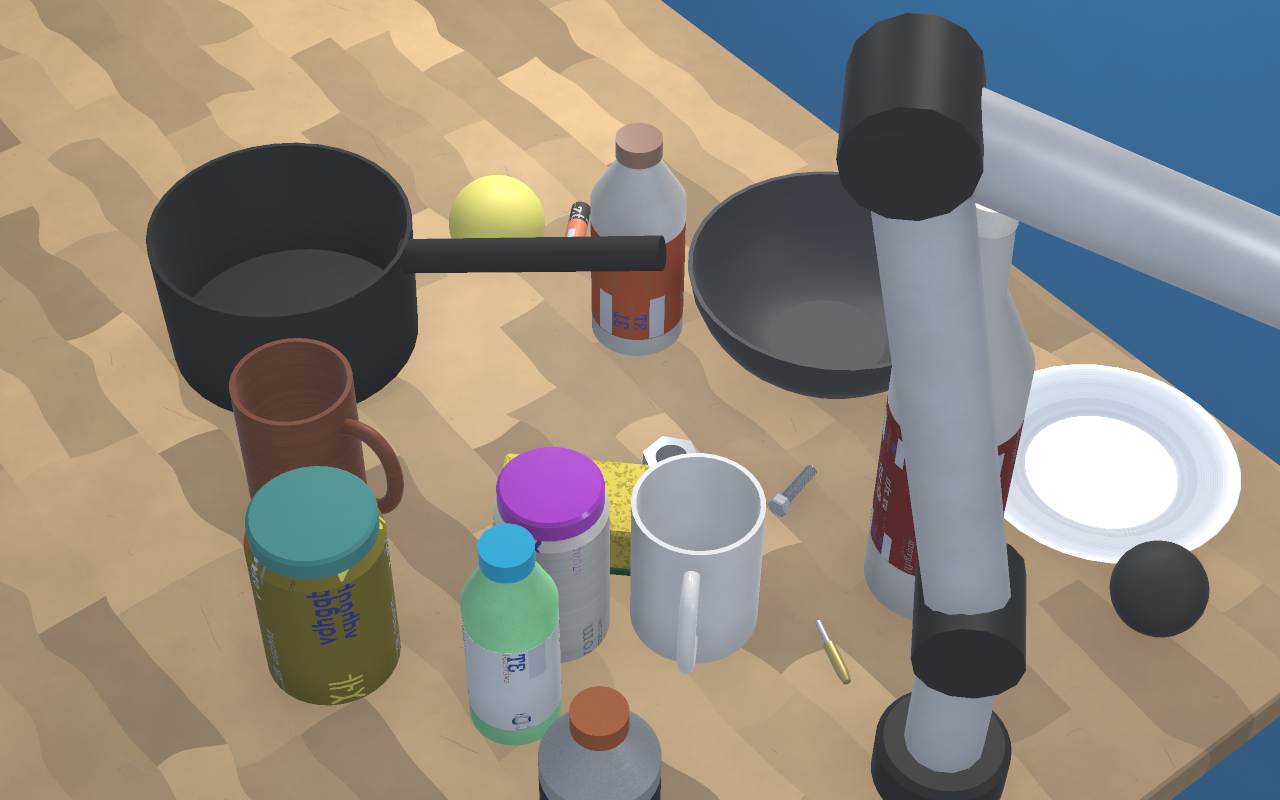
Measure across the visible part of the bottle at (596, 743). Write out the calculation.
True size ≈ 6.0 cm
Opposite edges: (540, 743), (659, 743)
Size in pixels = 659 - 540 = 119 px
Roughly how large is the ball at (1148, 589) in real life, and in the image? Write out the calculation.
True size ≈ 5.5 cm
Opposite edges: (1110, 589), (1208, 589)
Size in pixels = 1208 - 1110 = 98 px
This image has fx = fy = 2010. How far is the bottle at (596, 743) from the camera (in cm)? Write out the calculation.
Distance from the camera = focal length * true size / size in pixels = 2010 * 6.0 / 119 = 101.3 cm
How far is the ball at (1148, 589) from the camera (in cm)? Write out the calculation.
Distance from the camera = focal length * true size / size in pixels = 2010 * 5.5 / 98 = 112.8 cm
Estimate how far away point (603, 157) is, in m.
1.50
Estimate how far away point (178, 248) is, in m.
1.35
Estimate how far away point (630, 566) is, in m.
1.21
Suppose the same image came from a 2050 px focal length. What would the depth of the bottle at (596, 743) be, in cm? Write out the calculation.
Distance from the camera = focal length * true size / size in pixels = 2050 * 6.0 / 119 = 103.4 cm
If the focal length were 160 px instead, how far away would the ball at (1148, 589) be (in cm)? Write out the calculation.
Distance from the camera = focal length * true size / size in pixels = 160 * 5.5 / 98 = 9.0 cm
